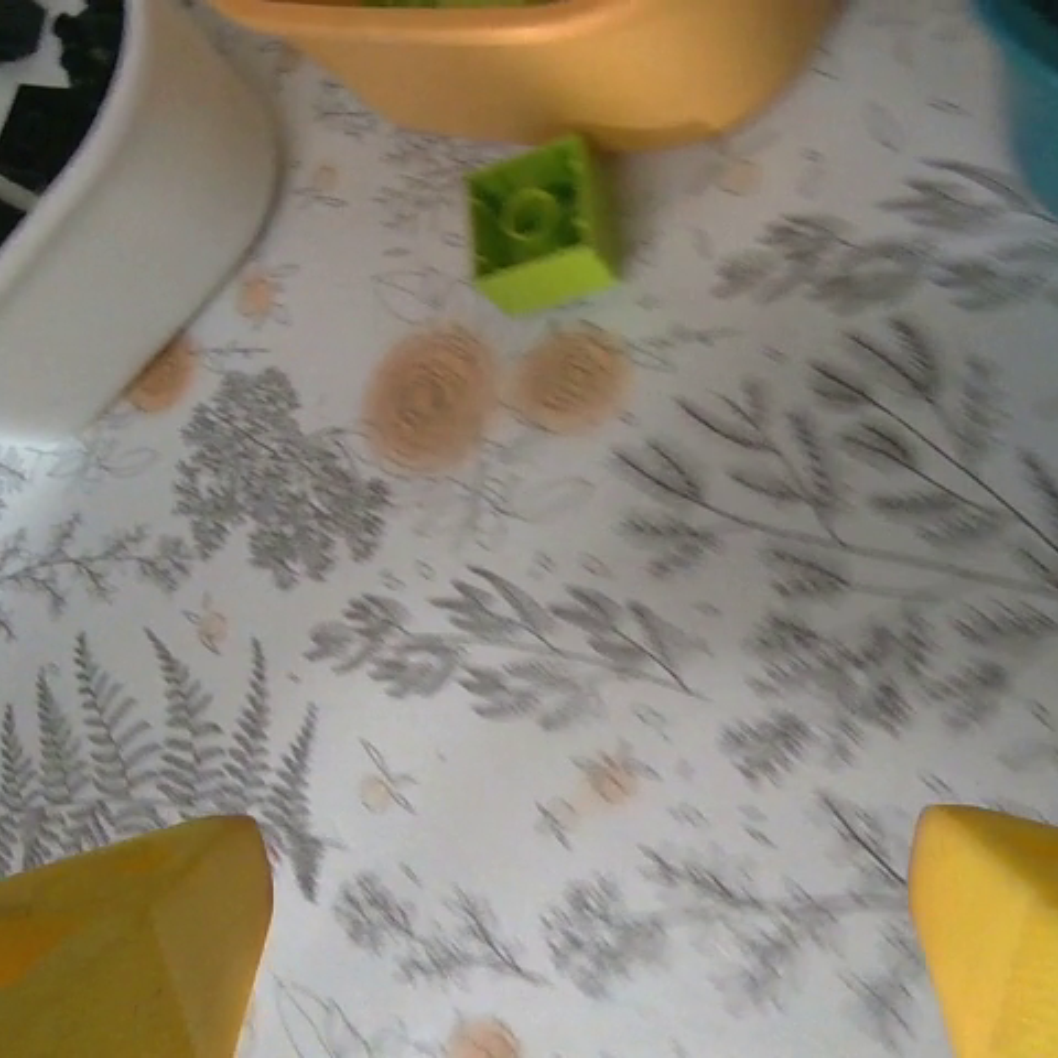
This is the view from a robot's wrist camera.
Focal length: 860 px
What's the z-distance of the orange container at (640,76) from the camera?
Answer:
17.9 cm.
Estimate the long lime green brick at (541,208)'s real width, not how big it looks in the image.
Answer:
3.5 cm.
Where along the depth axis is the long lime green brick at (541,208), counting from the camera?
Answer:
20.8 cm.
